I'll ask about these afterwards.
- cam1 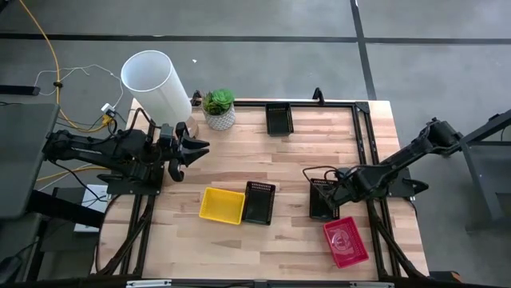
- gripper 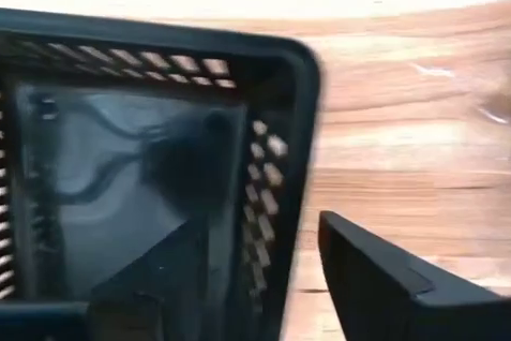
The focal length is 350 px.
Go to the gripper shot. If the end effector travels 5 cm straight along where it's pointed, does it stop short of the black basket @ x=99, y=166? no
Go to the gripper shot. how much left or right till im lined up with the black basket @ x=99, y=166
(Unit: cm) Roughly 6.4 cm to the left for the black basket @ x=99, y=166.
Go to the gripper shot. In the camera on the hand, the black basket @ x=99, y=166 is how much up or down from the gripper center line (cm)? Should be 0.7 cm up.
